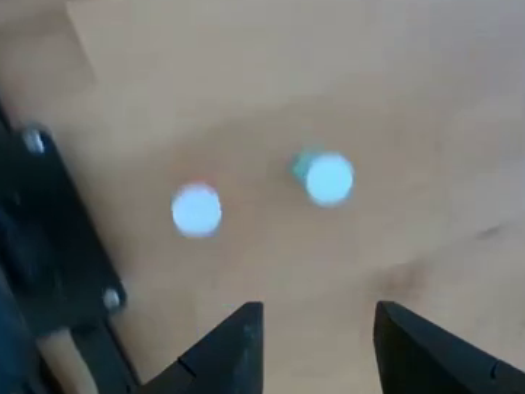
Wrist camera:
Question: Which side of the pink bottle seen at [197, 208], right or left in the camera view, faces away from the pale green bottle seen at [327, 178]?
Answer: Left

Question: In a mirrored copy of the camera image, which side of the pink bottle seen at [197, 208] would the pale green bottle seen at [327, 178] appear on: right or left?
Answer: Left

